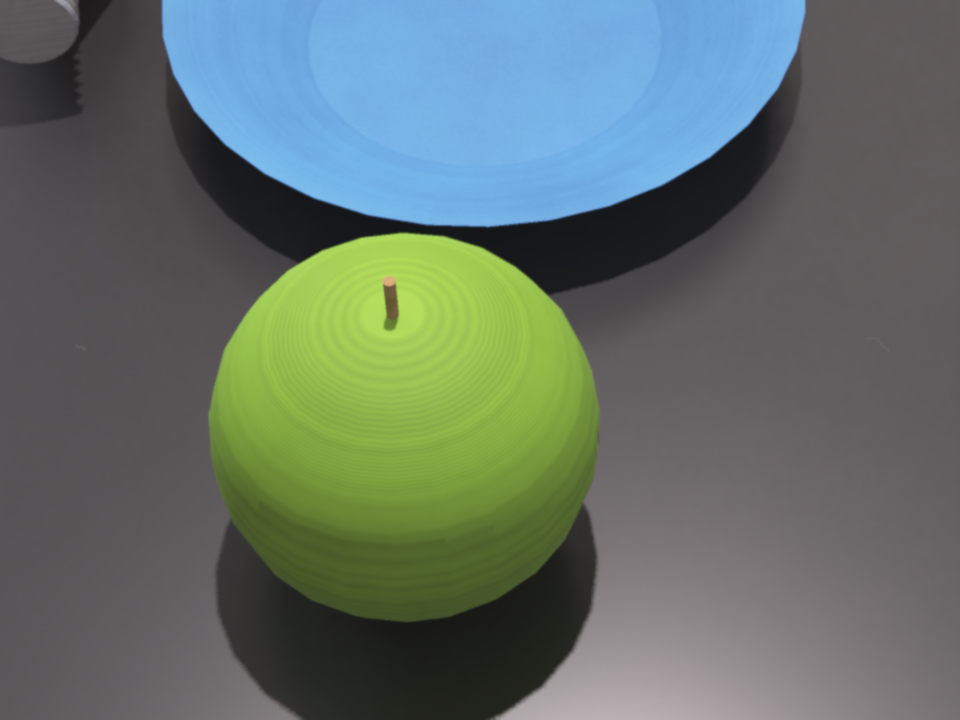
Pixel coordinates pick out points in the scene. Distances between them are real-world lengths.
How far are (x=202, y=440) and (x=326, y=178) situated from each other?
72mm

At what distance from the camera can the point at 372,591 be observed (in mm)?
412

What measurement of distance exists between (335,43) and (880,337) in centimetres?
16.6

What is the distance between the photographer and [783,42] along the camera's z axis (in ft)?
1.719

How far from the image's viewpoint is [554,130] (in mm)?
533

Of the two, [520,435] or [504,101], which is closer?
[520,435]

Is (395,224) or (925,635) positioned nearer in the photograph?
(925,635)

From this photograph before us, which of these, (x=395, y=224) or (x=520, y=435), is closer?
(x=520, y=435)

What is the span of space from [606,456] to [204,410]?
9.4cm

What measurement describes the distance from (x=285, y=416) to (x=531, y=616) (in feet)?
0.266

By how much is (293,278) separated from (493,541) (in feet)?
0.222

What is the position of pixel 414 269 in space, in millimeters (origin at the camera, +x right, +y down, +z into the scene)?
(-13, -18, 416)

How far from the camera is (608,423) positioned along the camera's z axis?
1.579ft

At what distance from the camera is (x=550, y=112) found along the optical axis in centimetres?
53.7

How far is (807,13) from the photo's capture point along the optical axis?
1.842 ft

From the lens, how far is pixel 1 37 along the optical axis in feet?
1.734

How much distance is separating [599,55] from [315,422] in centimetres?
18.6

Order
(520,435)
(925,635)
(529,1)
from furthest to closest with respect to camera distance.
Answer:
(529,1) → (925,635) → (520,435)

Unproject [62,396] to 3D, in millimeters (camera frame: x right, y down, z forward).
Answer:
(-98, 9, 492)

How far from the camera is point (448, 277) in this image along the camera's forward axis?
415 millimetres

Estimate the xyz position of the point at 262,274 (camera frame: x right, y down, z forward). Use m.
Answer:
(-0.053, -0.021, 0.512)

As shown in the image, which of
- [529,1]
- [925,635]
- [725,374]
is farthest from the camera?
[529,1]

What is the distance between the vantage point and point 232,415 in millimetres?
414
